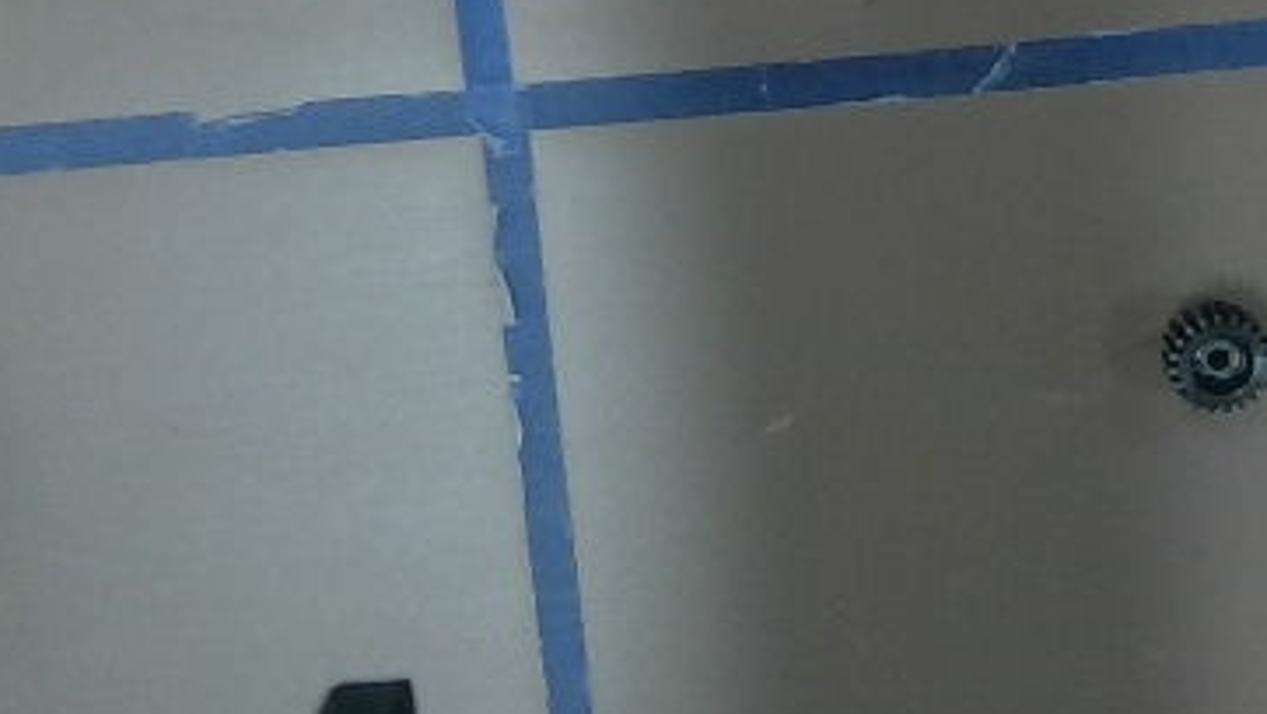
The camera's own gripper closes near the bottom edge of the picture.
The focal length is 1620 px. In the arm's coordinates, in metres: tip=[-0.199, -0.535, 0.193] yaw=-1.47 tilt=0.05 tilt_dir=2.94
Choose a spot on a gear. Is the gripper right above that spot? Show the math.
Gear: pixel (1212, 344)
Where the gripper would land: (853, 261)
Offset right in the image ≈ 0.075 m
Offset up in the image ≈ -0.018 m
Image right, in the arm's axes = (cos(yaw), sin(yaw)) = (cos(-1.47), sin(-1.47)) = (0.101, -0.995)
Image up, in the arm's axes = (-sin(yaw), cos(yaw)) = (0.995, 0.101)
Move = offset right × image right + offset up × image up = 0.075 × (0.101, -0.995) + (-0.018) × (0.995, 0.101) = (-0.010, -0.076) m
Target = tip + move = (-0.199, -0.535) + (-0.010, -0.076) = (-0.209, -0.611) m
Distance to move = √((-0.010)² + (-0.076)²) = 0.077 m
Lined up (within 0.02 m)? 0.077 ≥ 0.02, so no
